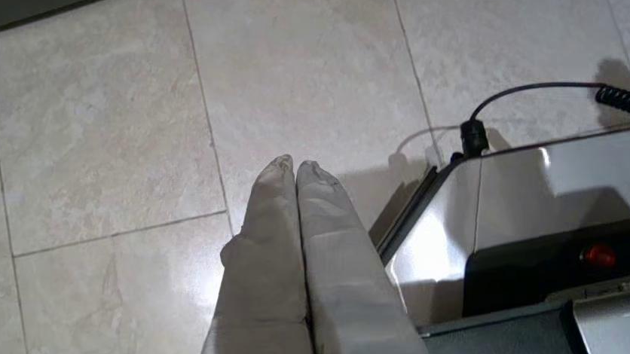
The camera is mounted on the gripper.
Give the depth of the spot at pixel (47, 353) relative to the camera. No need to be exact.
Roughly 69 cm
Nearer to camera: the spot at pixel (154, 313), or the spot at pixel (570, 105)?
The spot at pixel (154, 313)
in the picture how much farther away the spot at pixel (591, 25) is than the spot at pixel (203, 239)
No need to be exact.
Roughly 13 cm
